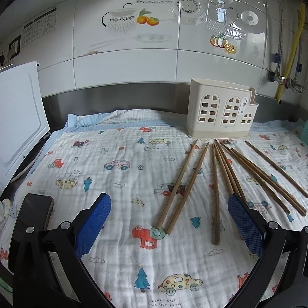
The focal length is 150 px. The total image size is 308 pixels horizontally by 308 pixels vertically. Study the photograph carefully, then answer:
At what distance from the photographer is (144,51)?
1.145ft

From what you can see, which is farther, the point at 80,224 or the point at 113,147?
the point at 113,147

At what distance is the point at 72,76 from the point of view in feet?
1.227

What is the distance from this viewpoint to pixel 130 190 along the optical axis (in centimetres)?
23.0

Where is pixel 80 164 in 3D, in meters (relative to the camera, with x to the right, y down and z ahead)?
(-0.156, 0.023, 0.278)

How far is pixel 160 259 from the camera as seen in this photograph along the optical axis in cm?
14.2

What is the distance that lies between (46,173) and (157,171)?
0.243 metres

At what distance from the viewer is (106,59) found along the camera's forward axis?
35.6 centimetres

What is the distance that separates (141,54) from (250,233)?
0.457 meters

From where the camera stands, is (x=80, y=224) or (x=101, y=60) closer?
(x=80, y=224)

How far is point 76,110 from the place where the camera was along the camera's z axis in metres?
0.422

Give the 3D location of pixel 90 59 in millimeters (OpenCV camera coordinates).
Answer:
(-203, -286, 349)

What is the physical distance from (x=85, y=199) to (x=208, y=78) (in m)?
0.467

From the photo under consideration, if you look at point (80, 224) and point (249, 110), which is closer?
point (80, 224)

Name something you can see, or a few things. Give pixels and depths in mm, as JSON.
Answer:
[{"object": "cartoon-print cloth", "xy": [119, 265], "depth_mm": 135}, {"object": "cream utensil holder", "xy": [219, 114], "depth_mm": 313}]

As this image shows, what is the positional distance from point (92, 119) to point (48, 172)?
0.216 m

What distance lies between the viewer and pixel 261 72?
370 millimetres

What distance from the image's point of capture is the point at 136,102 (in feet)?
1.381
